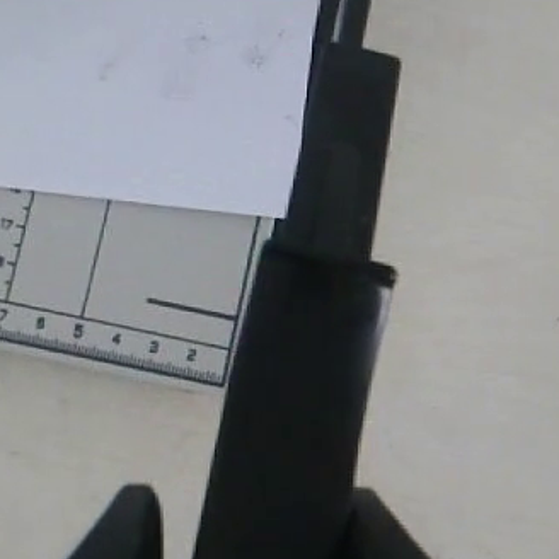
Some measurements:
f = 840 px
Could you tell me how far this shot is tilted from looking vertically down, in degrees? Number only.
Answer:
8
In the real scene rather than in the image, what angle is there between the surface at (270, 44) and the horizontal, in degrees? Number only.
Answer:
2
